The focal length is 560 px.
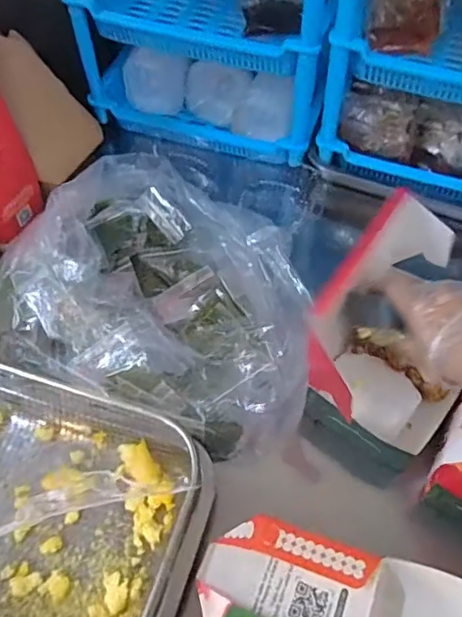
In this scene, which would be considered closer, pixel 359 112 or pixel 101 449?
pixel 101 449

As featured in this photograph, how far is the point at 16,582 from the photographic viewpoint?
0.475 meters

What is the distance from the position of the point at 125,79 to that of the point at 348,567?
0.678m

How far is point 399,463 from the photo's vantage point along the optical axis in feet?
1.713

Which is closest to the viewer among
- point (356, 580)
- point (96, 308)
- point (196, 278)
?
point (356, 580)

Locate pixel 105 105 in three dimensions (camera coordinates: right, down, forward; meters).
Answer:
(-0.169, -0.275, 0.755)

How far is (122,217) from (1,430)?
0.278 m

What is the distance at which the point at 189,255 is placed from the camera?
2.101 feet

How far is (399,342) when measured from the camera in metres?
0.491

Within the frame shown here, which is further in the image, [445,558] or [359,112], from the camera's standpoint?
[359,112]

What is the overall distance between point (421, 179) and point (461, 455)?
347 mm

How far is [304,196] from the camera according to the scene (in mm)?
718

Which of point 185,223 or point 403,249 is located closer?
point 403,249

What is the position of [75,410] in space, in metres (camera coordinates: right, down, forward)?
(-0.145, 0.096, 0.536)

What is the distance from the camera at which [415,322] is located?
1.527ft

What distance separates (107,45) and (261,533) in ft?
1.948

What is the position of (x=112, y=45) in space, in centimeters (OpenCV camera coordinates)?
(-14.8, -33.0, 70.2)

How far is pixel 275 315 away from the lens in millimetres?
580

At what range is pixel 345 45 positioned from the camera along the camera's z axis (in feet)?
1.858

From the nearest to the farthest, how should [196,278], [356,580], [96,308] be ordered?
1. [356,580]
2. [96,308]
3. [196,278]

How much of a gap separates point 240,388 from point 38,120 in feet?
1.415

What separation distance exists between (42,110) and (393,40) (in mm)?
431

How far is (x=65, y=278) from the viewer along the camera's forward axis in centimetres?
49.9
